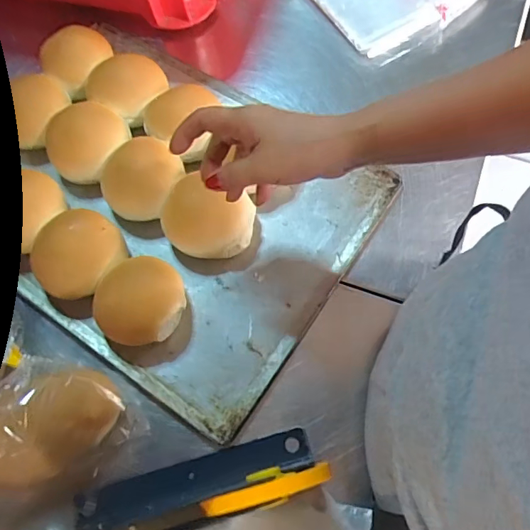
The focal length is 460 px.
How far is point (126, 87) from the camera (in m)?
0.518
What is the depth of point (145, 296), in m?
0.415
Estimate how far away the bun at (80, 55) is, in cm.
55.6
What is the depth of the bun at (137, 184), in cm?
49.6
